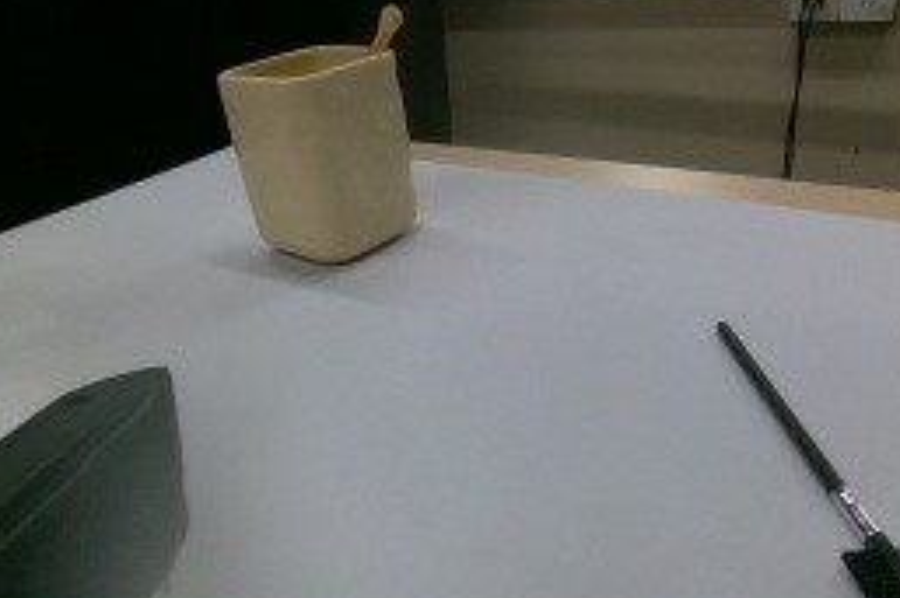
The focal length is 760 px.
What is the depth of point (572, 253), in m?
0.428
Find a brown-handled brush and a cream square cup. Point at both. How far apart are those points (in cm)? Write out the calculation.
Brown-handled brush: pixel (386, 26), depth: about 42.6 cm
Cream square cup: pixel (320, 152), depth: about 41.2 cm
Offset in the image plane: about 8.2 cm
Depth offset = 42.6 - 41.2 = 1.4 cm
Total distance = sqrt(offset in the image plane^2 + depth offset^2) = sqrt(8.2^2 + 1.4^2) = 8.3 cm
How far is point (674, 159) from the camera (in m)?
1.590
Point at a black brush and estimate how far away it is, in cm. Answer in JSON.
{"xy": [824, 463], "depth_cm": 25.1}
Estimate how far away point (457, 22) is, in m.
1.721
